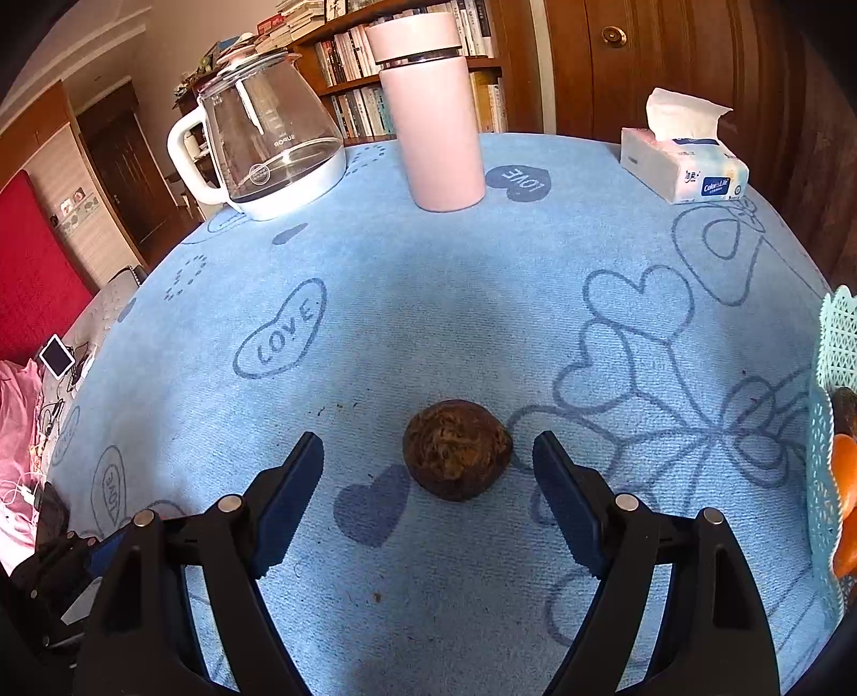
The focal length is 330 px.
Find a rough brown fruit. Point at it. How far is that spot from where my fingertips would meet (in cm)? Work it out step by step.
Where the fingertips would meet: pixel (427, 441), depth ≈ 12.9 cm
Rough brown fruit: pixel (457, 449), depth ≈ 11.2 cm
Forward = object depth - fingertip depth = 11.2 - 12.9 = -1.7 cm
Right of the fingertips ≈ 1.0 cm
Down from the fingertips ≈ -0.2 cm
Straight-line distance = √(forward² + right² + down²) = √((-1.7)² + 1.0² + (-0.2)²) = 2.0 cm
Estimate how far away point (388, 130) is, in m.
1.016
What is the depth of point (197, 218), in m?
2.311
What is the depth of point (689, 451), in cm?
10.5
